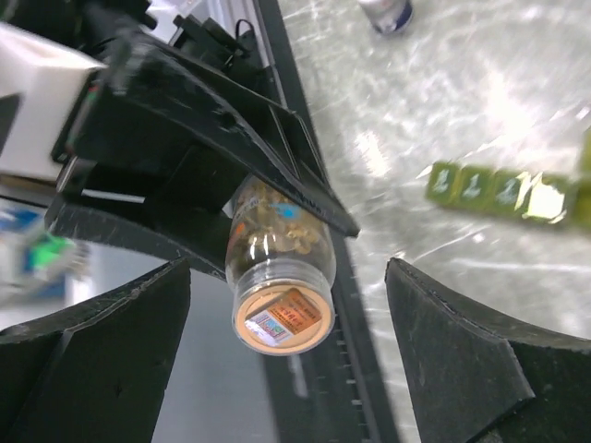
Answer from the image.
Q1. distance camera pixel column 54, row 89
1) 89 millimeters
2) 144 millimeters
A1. 2

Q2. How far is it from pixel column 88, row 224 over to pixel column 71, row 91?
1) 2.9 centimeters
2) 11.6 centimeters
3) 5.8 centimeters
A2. 3

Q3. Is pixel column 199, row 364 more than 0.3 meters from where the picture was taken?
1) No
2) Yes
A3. 2

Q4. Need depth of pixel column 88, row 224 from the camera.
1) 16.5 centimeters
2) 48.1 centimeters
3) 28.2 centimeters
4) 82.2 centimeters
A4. 1

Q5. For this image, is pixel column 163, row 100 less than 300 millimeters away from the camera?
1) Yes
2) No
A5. 1

